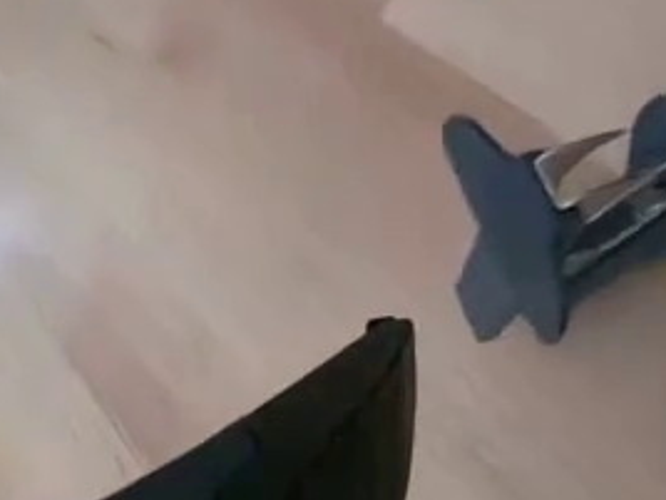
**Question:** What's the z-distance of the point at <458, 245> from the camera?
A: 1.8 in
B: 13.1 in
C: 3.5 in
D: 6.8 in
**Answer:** D

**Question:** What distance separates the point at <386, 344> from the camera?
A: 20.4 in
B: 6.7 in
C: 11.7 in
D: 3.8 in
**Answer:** D

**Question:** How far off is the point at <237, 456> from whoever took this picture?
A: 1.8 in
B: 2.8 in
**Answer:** B

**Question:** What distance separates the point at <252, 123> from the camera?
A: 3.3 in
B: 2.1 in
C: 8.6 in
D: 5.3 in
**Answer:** C

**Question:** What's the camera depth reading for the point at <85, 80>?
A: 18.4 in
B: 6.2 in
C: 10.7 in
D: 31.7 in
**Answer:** C

